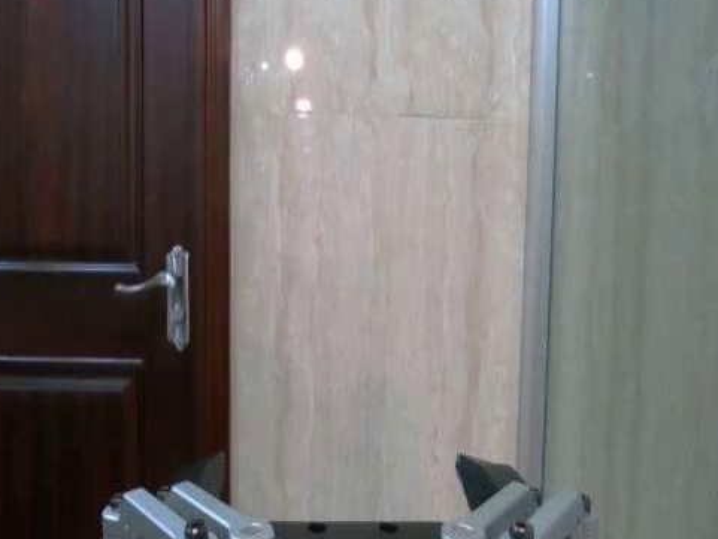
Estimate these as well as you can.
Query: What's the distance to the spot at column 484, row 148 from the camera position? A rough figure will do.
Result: Roughly 34 inches
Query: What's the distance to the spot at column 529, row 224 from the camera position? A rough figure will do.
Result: Roughly 34 inches
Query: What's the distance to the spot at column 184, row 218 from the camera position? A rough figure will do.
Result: Roughly 36 inches
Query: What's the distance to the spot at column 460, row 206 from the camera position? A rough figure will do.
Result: Roughly 34 inches
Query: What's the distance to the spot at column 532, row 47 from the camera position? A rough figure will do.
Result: Roughly 35 inches
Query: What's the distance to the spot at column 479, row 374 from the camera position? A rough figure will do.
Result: Roughly 34 inches
